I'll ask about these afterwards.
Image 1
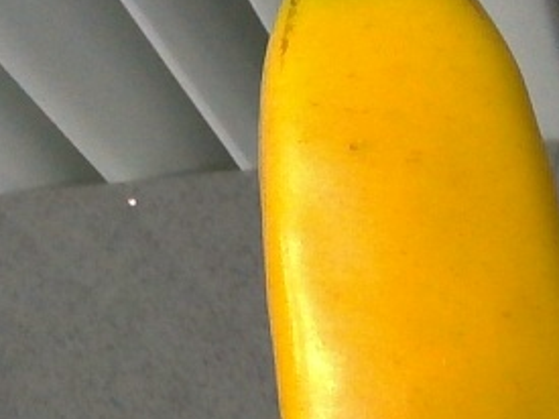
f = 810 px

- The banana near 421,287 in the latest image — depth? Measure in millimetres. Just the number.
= 73
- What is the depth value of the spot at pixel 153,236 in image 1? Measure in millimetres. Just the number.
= 538
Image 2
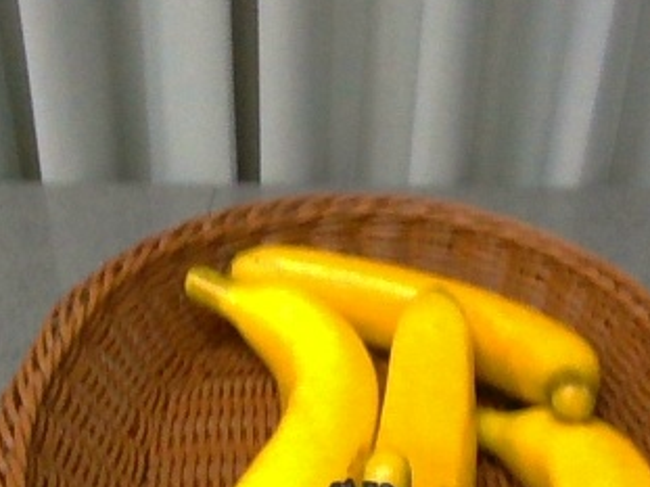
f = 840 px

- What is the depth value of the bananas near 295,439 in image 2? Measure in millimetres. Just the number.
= 293
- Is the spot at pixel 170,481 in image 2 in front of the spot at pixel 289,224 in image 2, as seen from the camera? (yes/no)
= yes
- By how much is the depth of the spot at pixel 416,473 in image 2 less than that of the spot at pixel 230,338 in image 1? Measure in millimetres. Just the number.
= 160
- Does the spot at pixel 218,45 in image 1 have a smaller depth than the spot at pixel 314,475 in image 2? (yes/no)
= no
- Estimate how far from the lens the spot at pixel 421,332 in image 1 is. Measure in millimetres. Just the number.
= 72
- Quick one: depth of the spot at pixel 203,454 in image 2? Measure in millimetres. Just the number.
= 340
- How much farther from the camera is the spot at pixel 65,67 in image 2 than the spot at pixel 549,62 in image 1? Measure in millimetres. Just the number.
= 224
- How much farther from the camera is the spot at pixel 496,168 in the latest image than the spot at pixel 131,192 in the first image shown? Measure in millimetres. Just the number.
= 106
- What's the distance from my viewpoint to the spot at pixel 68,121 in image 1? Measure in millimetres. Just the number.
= 563
